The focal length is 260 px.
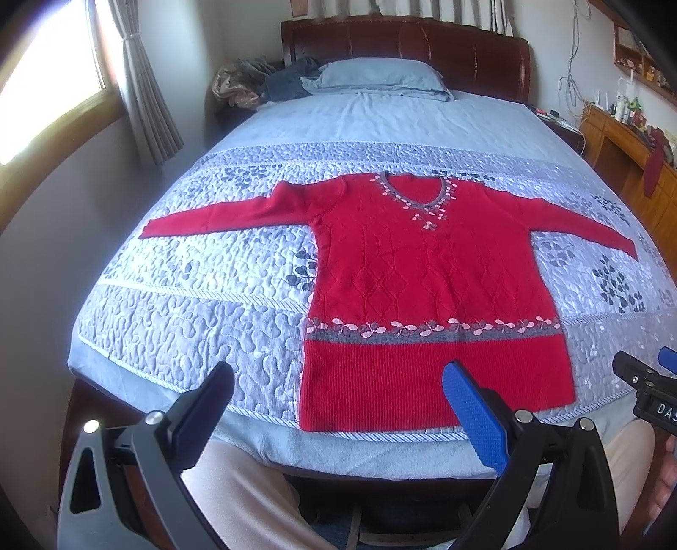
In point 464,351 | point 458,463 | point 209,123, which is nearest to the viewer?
point 458,463

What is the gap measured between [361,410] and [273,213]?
409mm

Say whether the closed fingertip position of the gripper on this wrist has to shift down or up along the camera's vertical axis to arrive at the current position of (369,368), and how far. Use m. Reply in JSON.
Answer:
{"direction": "down", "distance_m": 0.062}

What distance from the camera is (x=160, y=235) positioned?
492 millimetres

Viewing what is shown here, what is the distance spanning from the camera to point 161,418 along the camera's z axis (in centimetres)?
6.3

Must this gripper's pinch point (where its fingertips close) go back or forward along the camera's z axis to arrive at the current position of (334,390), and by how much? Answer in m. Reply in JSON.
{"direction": "forward", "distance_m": 0.156}

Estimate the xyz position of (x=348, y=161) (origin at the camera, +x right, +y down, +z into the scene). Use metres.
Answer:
(0.030, -0.352, 0.666)

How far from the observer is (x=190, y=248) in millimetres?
461

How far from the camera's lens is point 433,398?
0.893 ft

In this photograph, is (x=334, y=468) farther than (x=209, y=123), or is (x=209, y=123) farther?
(x=209, y=123)

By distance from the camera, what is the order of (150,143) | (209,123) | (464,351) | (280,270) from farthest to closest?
(209,123), (150,143), (280,270), (464,351)

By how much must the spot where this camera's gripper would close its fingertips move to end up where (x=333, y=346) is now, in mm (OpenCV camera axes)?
(-5, 38, 187)

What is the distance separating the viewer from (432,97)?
1.048m

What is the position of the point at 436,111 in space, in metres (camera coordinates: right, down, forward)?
(0.454, -0.818, 0.936)

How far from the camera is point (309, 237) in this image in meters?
0.470

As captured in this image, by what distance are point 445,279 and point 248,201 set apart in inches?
17.89

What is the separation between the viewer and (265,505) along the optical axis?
198 mm

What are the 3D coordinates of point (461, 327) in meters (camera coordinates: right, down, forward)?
(0.166, 0.054, 0.319)

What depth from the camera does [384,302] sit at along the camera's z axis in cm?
35.7

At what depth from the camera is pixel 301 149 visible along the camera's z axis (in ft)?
2.414

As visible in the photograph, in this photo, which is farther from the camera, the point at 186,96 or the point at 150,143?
the point at 186,96

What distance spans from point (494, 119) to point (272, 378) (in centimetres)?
140.5

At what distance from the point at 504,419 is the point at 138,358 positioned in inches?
17.81

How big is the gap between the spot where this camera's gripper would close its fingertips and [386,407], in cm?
18.4

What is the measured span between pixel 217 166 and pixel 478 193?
2.542ft

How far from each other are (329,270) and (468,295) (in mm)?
216

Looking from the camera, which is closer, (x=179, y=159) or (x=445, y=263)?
(x=445, y=263)
